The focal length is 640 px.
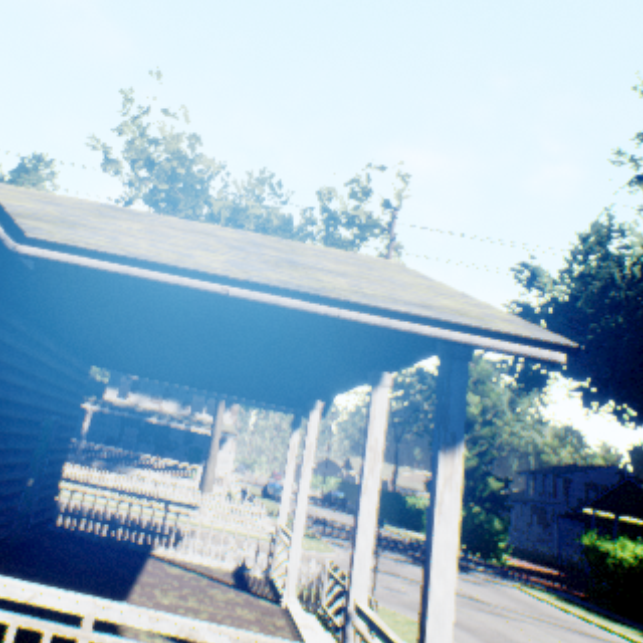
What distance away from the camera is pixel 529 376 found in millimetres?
84005

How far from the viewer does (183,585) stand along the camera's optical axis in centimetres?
1192

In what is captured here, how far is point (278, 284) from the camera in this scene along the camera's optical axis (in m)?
5.03

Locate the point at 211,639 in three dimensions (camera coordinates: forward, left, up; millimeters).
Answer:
(5069, 834, -2232)

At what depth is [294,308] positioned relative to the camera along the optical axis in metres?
5.06

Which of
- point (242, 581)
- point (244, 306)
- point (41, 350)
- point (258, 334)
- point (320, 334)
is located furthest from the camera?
point (242, 581)

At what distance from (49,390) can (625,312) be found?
67511mm

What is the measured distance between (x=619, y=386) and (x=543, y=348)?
221 ft

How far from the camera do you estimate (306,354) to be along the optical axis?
7922 millimetres

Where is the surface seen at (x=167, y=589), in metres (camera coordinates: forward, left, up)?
(11.31, 2.61, -4.29)

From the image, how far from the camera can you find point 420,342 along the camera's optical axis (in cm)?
614

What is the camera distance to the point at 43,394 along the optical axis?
11180 millimetres

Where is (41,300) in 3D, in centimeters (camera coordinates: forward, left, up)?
(746, 340, 25)

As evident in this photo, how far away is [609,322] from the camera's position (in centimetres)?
6724

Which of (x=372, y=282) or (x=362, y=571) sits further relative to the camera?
(x=362, y=571)

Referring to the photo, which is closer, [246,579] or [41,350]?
[41,350]

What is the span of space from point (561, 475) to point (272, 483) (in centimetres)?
3350

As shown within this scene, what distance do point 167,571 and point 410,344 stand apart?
8.68 m

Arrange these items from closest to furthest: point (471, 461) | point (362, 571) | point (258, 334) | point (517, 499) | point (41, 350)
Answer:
1. point (258, 334)
2. point (362, 571)
3. point (41, 350)
4. point (471, 461)
5. point (517, 499)

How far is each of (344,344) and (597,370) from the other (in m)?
68.1

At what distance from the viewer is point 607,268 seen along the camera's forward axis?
75196 millimetres

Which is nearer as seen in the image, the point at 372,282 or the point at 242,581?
the point at 372,282

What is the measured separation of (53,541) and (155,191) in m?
28.1
